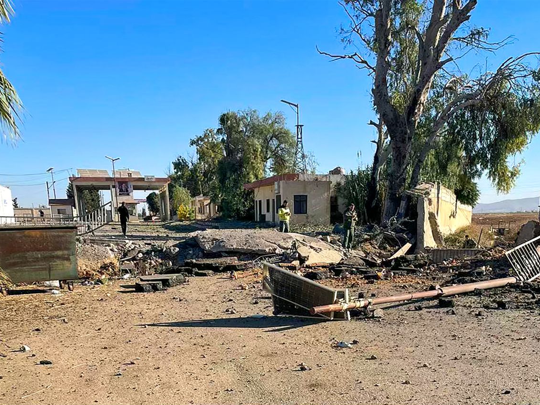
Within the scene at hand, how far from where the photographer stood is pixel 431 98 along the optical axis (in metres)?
23.0

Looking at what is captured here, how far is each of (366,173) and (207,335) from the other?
21.1 meters

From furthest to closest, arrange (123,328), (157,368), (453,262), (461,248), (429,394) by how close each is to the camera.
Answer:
(461,248), (453,262), (123,328), (157,368), (429,394)

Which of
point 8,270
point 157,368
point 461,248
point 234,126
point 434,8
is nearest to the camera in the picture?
point 157,368

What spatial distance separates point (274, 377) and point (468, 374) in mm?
2123

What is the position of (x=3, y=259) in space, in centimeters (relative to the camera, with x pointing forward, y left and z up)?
(856, 569, -123)

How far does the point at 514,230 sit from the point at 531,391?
831 inches

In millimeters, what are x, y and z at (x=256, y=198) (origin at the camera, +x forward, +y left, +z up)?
(33367, 1099, 300)

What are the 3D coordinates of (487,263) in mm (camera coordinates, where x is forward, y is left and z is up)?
(11002, -6227, -1736)

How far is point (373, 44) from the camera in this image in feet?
73.1

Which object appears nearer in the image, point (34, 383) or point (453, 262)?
point (34, 383)

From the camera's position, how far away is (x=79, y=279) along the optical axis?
35.6ft

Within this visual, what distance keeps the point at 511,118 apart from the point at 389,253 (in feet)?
34.6

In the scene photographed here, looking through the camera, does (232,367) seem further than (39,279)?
No

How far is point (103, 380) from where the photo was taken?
434 cm

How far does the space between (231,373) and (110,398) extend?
49.4 inches

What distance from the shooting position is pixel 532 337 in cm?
533

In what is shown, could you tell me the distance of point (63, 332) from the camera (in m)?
6.17

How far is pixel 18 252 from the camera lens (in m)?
8.68

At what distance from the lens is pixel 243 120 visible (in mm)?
41961

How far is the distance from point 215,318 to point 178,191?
45118mm

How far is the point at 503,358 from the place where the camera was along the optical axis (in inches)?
182

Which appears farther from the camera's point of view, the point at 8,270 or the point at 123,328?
the point at 8,270
